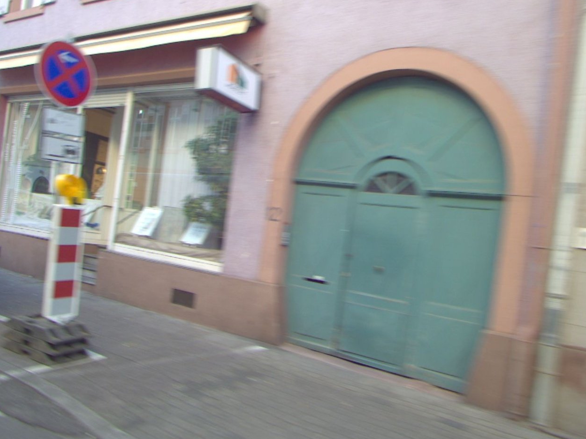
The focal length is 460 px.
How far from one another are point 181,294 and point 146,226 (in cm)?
188

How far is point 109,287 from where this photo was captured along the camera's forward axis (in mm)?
7399

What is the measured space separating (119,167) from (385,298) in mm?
6295

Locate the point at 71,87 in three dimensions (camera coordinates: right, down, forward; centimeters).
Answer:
(-212, -121, 450)

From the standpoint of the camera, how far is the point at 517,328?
172 inches

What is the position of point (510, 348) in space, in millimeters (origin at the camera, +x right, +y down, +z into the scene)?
(2071, 1189, 4356)

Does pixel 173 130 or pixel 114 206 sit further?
pixel 114 206

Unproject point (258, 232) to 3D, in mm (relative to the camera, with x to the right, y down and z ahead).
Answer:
(-458, 168, 6059)

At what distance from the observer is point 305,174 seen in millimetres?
5971

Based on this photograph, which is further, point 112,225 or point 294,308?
point 112,225

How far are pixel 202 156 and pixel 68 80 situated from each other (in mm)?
2809

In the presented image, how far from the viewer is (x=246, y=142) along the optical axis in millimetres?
6284

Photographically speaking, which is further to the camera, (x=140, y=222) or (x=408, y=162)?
(x=140, y=222)

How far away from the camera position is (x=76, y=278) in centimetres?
449

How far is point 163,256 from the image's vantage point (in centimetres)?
718

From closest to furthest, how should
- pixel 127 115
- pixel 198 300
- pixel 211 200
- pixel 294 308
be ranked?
pixel 294 308, pixel 198 300, pixel 211 200, pixel 127 115

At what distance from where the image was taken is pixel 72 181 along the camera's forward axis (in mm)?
8424

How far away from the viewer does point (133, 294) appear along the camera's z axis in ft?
23.3

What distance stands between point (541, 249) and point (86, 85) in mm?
4594

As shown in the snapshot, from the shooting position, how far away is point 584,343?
13.5ft

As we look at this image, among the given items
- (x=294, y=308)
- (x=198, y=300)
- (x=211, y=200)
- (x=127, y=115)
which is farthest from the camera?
(x=127, y=115)

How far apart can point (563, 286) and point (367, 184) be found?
2327mm

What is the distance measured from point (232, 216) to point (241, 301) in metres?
1.11
